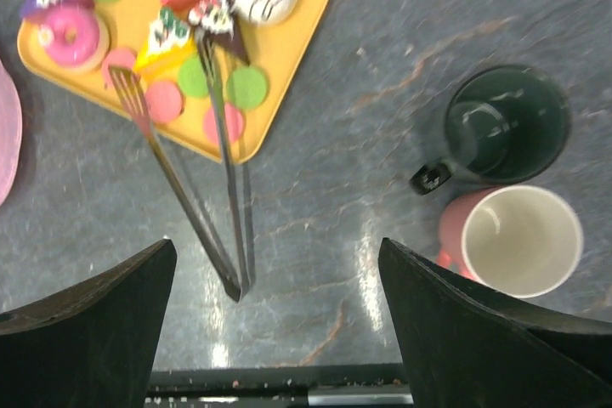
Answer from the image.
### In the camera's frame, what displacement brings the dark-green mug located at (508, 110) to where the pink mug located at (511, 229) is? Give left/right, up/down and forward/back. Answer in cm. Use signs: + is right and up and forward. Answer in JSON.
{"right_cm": 0.3, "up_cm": -10.8, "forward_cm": 0.1}

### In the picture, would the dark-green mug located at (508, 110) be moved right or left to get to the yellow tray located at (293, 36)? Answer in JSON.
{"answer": "left"}

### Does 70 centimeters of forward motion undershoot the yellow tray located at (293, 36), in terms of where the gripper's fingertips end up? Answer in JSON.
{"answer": false}

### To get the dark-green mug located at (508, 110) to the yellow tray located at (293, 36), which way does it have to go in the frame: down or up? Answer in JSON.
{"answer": "up"}

